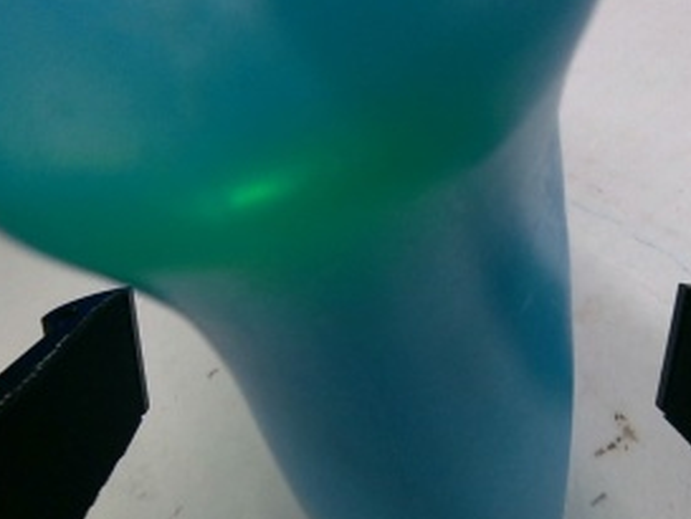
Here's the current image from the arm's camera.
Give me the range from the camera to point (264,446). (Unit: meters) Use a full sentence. The distance between the lens and point (264,446) is 0.176 m.
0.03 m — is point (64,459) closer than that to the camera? nope
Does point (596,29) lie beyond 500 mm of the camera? nope
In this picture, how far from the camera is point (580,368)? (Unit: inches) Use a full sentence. The depth of point (580,368) is 6.5 in.
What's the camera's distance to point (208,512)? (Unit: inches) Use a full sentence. Point (208,512) appears at a camera distance of 6.5 in.
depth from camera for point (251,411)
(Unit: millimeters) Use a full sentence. The camera is separated from point (251,411) by 185 mm.
